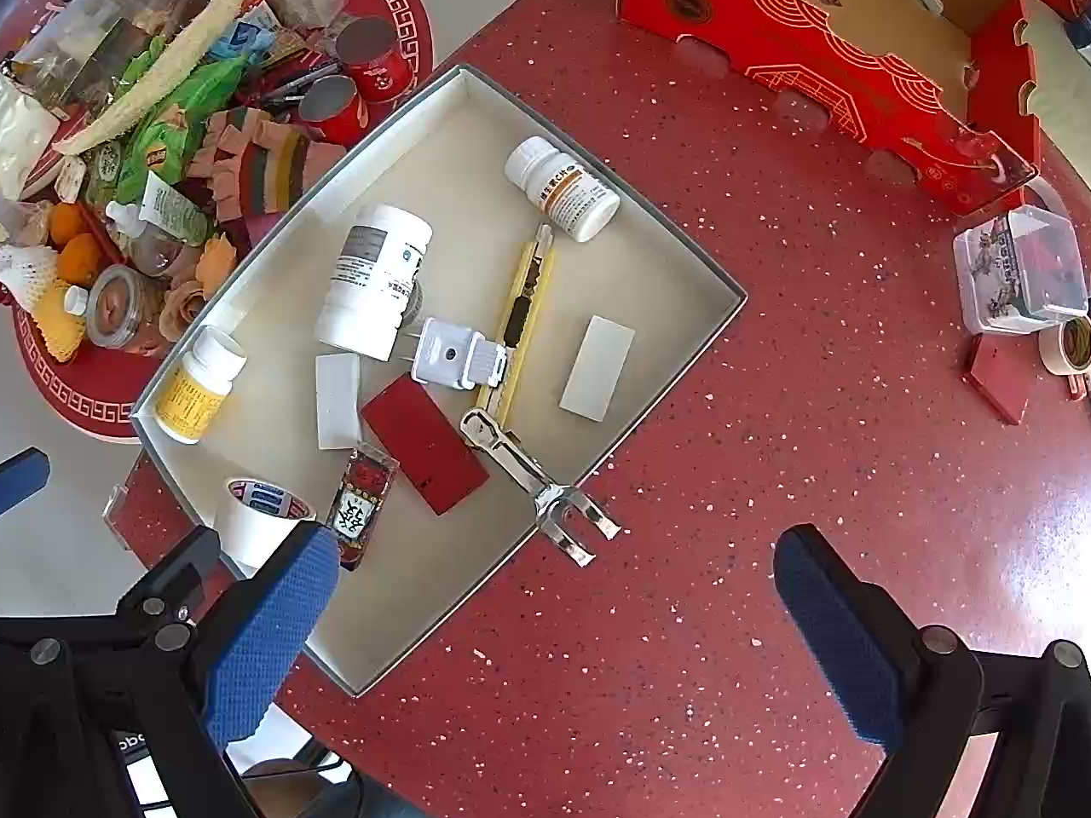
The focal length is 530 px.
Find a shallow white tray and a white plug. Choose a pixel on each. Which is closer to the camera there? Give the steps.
Shallow white tray: at (436, 159), depth ≈ 28.8 cm
White plug: at (455, 355), depth ≈ 25.1 cm
Depths: 25.1 < 28.8
Closer: white plug
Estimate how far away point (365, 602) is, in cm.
25.7
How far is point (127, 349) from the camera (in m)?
0.410
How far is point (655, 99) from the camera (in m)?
0.298
